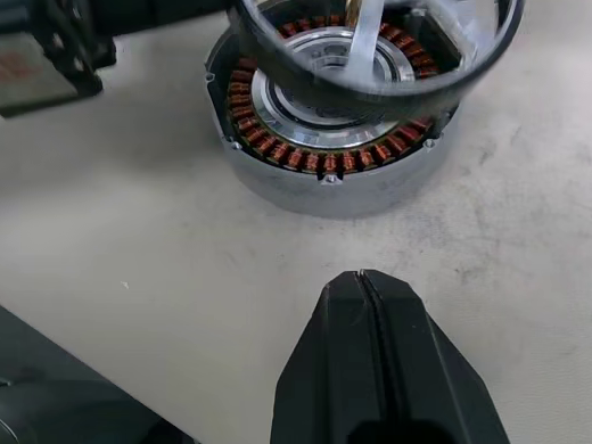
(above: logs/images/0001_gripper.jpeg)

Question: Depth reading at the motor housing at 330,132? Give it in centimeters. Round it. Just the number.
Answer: 15

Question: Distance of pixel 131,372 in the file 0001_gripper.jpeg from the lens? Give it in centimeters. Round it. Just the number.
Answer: 14

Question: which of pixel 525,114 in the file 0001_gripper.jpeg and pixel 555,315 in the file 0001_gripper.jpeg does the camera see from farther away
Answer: pixel 525,114 in the file 0001_gripper.jpeg

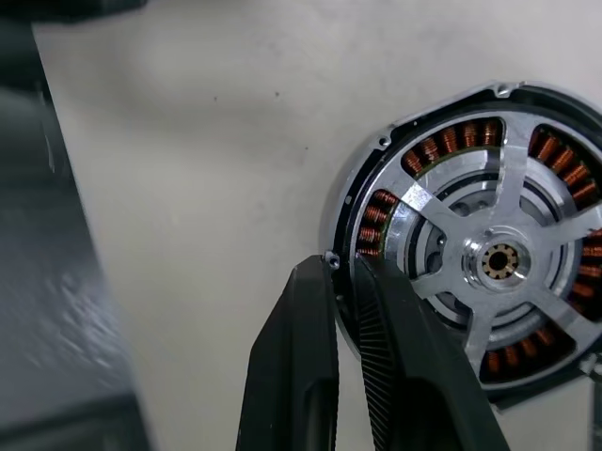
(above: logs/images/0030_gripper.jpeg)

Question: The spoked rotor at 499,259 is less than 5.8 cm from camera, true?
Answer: No

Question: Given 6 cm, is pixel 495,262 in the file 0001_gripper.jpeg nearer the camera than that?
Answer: No

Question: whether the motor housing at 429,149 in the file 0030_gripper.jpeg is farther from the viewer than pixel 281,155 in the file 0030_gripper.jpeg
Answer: No

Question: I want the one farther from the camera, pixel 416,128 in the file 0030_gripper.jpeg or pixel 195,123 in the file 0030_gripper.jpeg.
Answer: pixel 195,123 in the file 0030_gripper.jpeg

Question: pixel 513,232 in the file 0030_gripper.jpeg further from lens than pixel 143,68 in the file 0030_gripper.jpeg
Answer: No

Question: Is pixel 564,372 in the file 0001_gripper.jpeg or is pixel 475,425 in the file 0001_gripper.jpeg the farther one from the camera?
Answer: pixel 564,372 in the file 0001_gripper.jpeg

